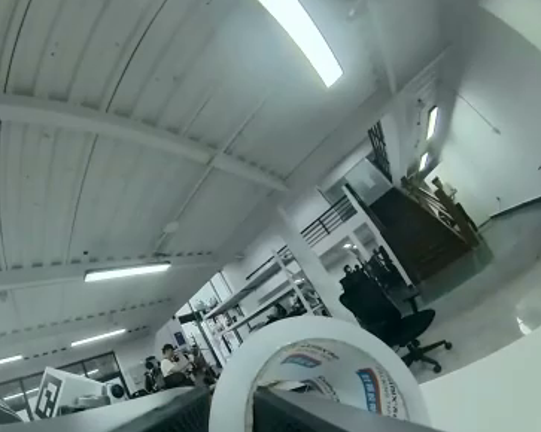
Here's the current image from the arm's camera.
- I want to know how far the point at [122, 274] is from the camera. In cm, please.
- 207.1 cm.
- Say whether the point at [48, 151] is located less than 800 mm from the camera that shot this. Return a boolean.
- False
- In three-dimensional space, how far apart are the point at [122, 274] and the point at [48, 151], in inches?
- 57.9 in.
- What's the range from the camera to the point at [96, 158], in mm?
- 1437 mm.
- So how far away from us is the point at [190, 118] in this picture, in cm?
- 174.3 cm.
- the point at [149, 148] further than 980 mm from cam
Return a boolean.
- True
